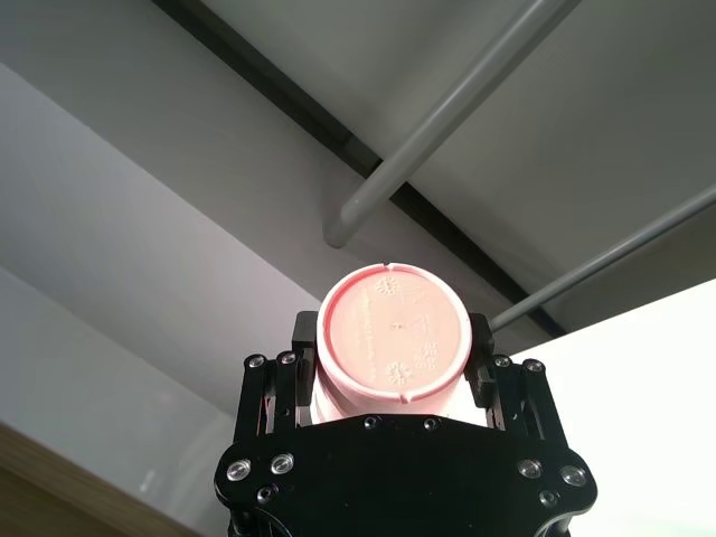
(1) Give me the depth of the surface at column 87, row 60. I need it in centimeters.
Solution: 68.6 cm
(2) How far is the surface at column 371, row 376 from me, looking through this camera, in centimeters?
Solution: 14.4 cm
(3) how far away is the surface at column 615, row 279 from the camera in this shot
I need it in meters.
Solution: 0.927 m
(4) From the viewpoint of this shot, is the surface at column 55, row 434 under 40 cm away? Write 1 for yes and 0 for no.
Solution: 0
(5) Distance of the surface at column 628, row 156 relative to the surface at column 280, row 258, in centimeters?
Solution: 63.7 cm
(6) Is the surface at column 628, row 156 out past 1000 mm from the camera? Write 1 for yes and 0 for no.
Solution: 0
